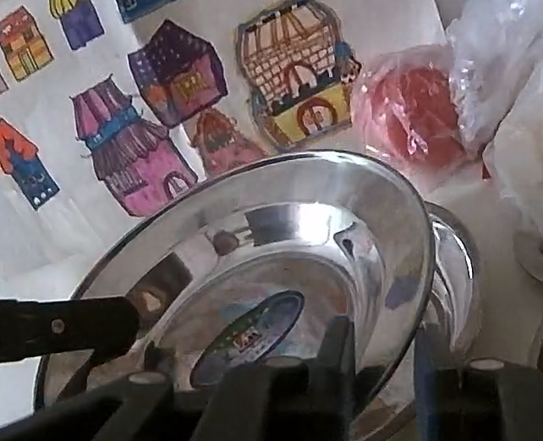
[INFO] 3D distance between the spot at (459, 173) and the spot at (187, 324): 19.3 cm
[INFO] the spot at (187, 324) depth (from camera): 23.1 cm
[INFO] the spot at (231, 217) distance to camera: 24.7 cm
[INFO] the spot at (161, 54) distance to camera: 42.0 cm
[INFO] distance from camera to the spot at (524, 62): 31.0 cm
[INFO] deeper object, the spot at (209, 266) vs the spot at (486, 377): the spot at (209, 266)
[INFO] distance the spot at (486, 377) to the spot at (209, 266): 16.3 cm
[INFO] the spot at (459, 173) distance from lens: 34.7 cm
